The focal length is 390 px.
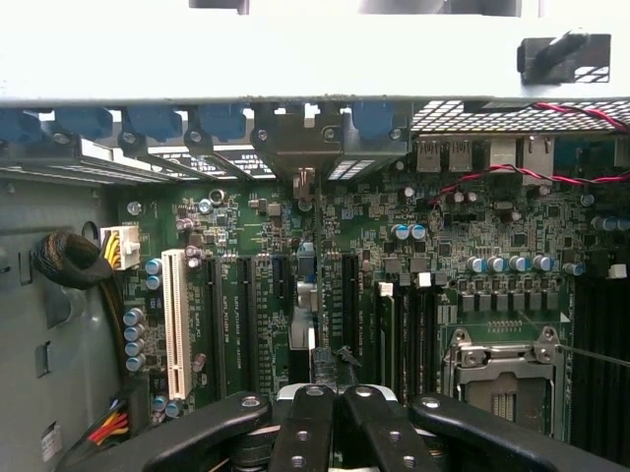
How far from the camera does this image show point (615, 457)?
24.2 centimetres

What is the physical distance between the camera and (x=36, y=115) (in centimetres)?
11.1

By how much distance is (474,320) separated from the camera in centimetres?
23.6

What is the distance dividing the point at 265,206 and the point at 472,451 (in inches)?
6.60

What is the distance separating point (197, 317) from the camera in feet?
0.755

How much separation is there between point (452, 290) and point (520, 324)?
0.048m

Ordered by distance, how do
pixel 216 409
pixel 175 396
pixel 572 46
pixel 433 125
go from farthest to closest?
pixel 175 396
pixel 433 125
pixel 216 409
pixel 572 46

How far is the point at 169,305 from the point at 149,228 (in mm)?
47

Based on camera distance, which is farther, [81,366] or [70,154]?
[81,366]

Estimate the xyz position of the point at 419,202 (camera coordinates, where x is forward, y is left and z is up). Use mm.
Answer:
(229, -63, 23)

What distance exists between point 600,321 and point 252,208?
0.734 ft

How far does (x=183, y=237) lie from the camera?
22.8 centimetres

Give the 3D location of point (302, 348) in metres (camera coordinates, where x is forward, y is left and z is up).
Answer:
(0.164, 0.005, -0.046)

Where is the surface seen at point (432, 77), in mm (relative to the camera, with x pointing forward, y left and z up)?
(78, -24, 33)

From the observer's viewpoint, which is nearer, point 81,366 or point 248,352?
point 81,366

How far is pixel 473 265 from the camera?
0.227 m

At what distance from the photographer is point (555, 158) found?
22.5cm

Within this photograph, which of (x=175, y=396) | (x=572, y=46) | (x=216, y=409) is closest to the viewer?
(x=572, y=46)

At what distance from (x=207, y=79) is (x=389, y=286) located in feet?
0.531

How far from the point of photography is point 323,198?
9.04 inches

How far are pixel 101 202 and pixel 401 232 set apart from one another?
0.173 meters

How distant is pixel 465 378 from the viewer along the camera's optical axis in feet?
0.764

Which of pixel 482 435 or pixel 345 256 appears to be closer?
pixel 482 435
